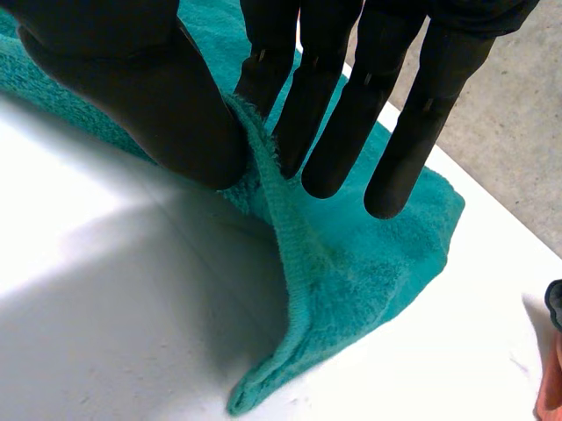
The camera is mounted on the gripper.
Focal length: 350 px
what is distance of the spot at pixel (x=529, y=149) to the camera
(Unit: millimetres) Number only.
522
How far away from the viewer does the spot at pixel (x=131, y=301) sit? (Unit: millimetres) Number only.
126
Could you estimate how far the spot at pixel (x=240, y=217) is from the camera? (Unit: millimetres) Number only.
187
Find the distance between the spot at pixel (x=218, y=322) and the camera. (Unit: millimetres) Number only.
139
